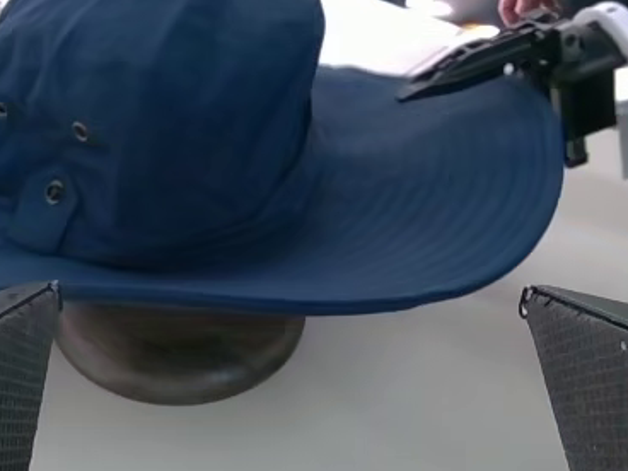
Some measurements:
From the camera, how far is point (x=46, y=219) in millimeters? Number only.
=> 248
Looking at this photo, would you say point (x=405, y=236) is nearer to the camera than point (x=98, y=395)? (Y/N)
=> Y
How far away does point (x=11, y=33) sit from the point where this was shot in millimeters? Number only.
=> 238
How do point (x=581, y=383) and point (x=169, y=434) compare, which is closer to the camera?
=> point (x=581, y=383)
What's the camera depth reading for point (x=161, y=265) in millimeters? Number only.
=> 253
